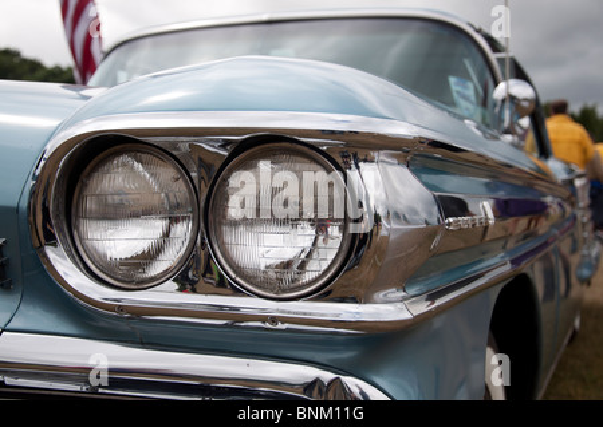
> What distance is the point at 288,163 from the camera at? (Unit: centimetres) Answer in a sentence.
That's 79.1 centimetres.
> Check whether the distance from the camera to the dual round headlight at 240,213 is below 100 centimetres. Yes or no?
yes
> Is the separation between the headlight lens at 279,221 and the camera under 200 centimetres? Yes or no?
yes
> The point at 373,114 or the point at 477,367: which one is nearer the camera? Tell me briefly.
The point at 373,114.
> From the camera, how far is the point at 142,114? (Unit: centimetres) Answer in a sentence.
That's 80.7 centimetres.
